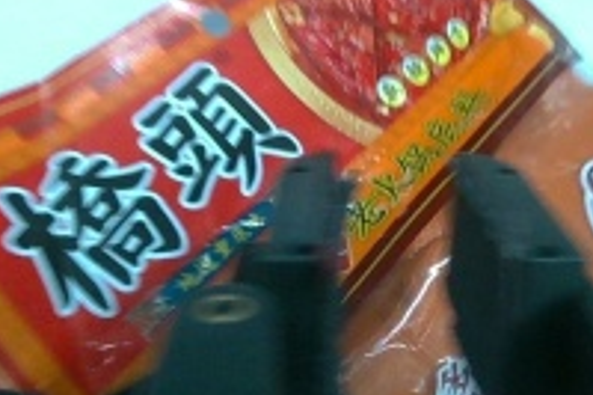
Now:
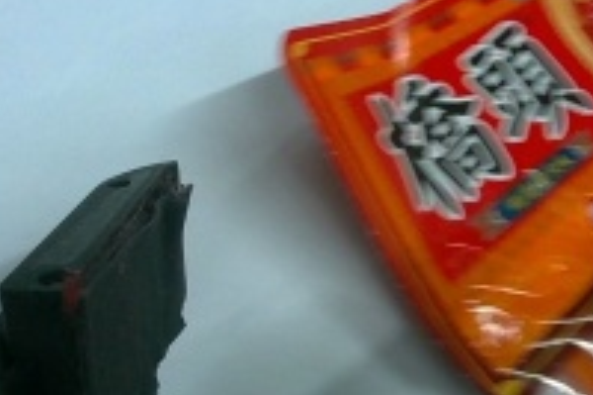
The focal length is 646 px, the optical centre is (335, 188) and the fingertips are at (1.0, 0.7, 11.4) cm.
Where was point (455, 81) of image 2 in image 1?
[122, 149]
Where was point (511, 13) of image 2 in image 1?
[203, 54]
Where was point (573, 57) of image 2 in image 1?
[278, 93]
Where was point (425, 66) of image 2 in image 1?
[84, 139]
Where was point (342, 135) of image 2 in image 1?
out of view
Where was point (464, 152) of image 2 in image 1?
[125, 234]
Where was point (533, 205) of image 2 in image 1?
[205, 280]
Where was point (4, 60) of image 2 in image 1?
out of view
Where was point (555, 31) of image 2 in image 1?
[260, 65]
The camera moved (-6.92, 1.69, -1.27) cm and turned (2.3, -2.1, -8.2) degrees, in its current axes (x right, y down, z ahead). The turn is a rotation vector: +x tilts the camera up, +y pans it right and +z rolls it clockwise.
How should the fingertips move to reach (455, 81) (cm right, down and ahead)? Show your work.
Same point in image 1: (122, 149)
Lens distortion: small
With the camera's turn undone = (122, 149) rotated by (-2.3, 2.1, 8.2) degrees = (154, 147)
Disparity in x = 154 − 455 = -301 px
Pixels from centre = 154 − 335 = -181 px
Depth = (focal length × move right − pixels from centre × move ahead) / disparity = (646 × (-6.92) − (-181) × (-1.27)) / (-301) = (-4470.32 − 229.87) / (-301) = -4700.19 / (-301) = 15.6 cm
Right of the camera = (x − centre x) × depth / focal length = (455 − 335) × 15.6 / 646 = 2.9 cm
Down from the camera = (y − centre y) × depth / focal length = (81 − 188) × 15.6 / 646 = -2.6 cm
From the fingertips = (right, down, depth) − fingertips = (2.9, -2.6, 15.6) − (1.0, 0.7, 11.4) = (1.9, -3.3, 4.2) cm
Between the fingers? no
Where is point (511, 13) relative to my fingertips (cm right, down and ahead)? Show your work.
Same point in image 1: (203, 54)
Lens distortion: small
With the camera's turn undone = (203, 54) rotated by (-2.3, 2.1, 8.2) degrees = (247, 66)
Disparity in x = 247 − 511 = -264 px
Pixels from centre = 247 − 335 = -88 px
Depth = (focal length × move right − pixels from centre × move ahead) / disparity = (646 × (-6.92) − (-88) × (-1.27)) / (-264) = (-4470.32 − 111.76) / (-264) = -4582.08 / (-264) = 17.4 cm
Right of the camera = (x − centre x) × depth / focal length = (511 − 335) × 17.4 / 646 = 4.7 cm
Down from the camera = (y − centre y) × depth / focal length = (13 − 188) × 17.4 / 646 = -4.7 cm
From the fingertips = (right, down, depth) − fingertips = (4.7, -4.7, 17.4) − (1.0, 0.7, 11.4) = (3.7, -5.4, 6.0) cm
Between the fingers? no
